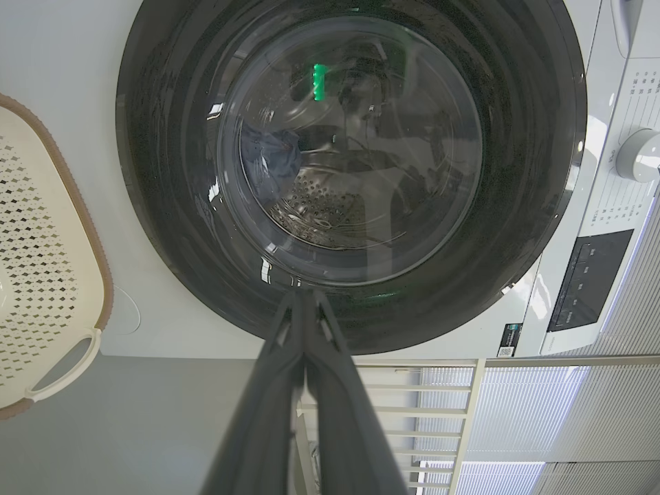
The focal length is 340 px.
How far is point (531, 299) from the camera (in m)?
0.416
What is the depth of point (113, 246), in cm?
45.8
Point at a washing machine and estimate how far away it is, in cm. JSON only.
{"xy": [398, 153], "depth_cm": 38.8}
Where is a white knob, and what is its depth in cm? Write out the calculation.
Location: (645, 155)
Endpoints: (638, 181), (652, 130)
Size in the image = √((652 − 638)² + (181 − 130)²) = 53 px
Physical size ≈ 5.1 cm
Depth = focal length × physical size / size in the image = 340 × 5.1 / 53 = 32.7 cm
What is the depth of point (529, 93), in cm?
30.0
